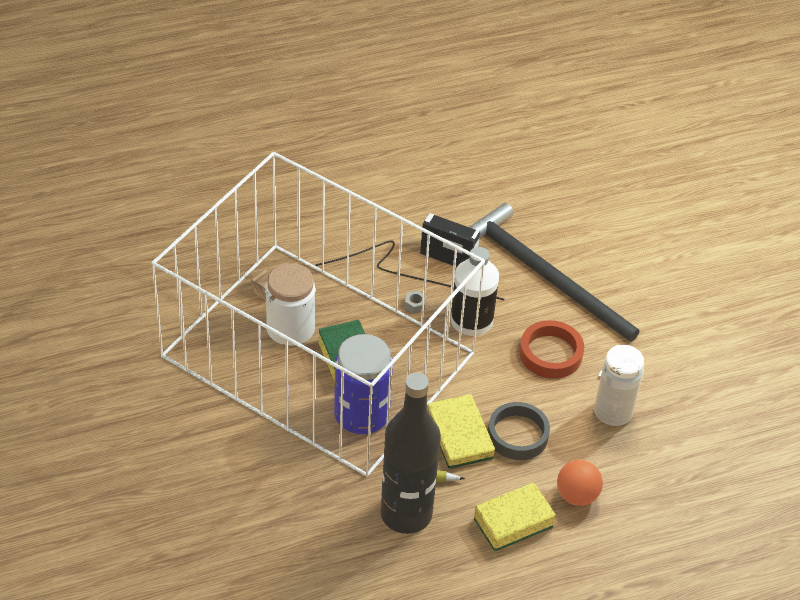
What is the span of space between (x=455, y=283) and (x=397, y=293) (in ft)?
0.332

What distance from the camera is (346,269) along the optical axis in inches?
103.50

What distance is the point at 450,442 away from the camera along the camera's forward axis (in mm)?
2427

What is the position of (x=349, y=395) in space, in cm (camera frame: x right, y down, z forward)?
(-7.4, 14.0, 239.2)

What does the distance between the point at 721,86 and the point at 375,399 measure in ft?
3.444

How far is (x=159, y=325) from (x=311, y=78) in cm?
71.0

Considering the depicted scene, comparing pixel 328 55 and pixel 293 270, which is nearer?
pixel 293 270

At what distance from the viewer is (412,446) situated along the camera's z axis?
2.200 meters

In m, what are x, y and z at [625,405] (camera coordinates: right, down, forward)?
(0.338, 0.158, 2.449)

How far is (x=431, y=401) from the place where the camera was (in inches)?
98.49

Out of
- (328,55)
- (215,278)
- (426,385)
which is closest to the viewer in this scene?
(426,385)

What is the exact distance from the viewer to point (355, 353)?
2.378 metres

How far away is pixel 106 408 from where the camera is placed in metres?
2.472

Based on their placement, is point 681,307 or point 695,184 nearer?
point 681,307

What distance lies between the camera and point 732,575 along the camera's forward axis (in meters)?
2.322

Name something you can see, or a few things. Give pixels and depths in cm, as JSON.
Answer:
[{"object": "bottle", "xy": [474, 294], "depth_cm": 252.7}]

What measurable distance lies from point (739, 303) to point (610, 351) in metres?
0.358

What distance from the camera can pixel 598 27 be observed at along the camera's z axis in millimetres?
3135
